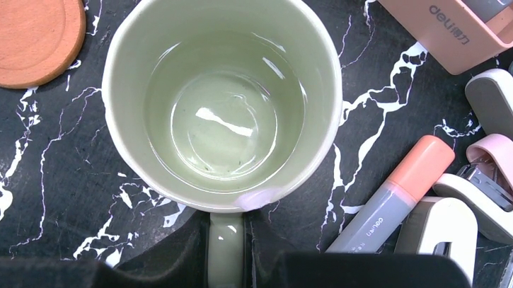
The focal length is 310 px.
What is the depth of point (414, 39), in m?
0.211
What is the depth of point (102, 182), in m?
0.206
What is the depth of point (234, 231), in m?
0.118
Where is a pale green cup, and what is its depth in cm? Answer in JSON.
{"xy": [221, 81], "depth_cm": 15.3}
